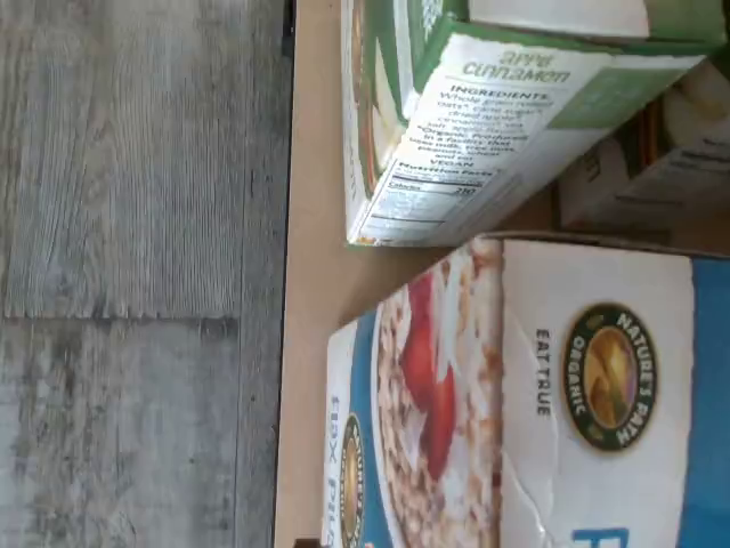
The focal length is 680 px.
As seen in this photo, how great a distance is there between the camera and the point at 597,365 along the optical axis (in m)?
0.136

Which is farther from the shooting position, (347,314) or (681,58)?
(347,314)

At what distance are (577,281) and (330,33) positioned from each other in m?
0.267

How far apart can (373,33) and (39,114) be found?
10.91 inches

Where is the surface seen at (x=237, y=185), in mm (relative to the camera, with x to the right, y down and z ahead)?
(-85, -62, 425)

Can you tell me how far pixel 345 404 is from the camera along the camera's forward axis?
0.272 m

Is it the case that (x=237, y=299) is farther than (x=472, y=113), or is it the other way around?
(x=237, y=299)

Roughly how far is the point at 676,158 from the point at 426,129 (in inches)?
4.65

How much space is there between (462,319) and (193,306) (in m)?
0.290

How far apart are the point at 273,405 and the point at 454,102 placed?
26.4 centimetres

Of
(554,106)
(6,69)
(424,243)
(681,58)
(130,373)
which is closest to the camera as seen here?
(681,58)

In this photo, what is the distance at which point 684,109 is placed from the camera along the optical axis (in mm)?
245

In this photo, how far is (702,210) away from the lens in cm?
33.1

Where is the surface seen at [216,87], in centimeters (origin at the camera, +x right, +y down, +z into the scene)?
(-10.0, -12.5, 43.6)

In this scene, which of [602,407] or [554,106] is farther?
[554,106]

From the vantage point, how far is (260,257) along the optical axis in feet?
1.369

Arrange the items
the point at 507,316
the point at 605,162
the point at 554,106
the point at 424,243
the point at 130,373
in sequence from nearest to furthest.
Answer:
the point at 507,316 → the point at 554,106 → the point at 605,162 → the point at 424,243 → the point at 130,373

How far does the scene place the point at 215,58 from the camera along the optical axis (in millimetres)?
439

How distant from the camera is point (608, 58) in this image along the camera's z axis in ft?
0.515

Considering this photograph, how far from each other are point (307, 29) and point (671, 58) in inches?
9.49

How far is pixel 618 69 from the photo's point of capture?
163 millimetres

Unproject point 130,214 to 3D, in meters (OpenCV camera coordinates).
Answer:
(-0.146, -0.043, 0.414)

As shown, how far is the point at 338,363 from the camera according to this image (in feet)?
0.964
